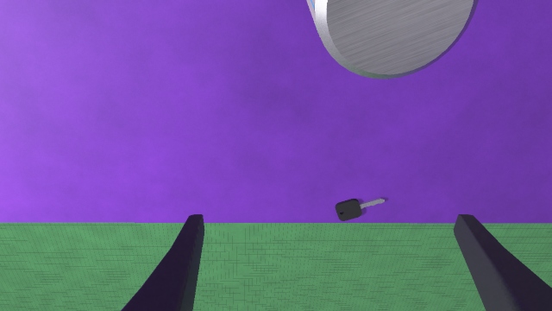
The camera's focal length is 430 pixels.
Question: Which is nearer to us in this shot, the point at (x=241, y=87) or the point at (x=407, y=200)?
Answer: The point at (x=241, y=87) is closer.

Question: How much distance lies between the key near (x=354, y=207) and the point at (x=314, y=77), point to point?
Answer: My estimate is 136 millimeters.

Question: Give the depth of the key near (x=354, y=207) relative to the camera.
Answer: 392 millimeters or so.

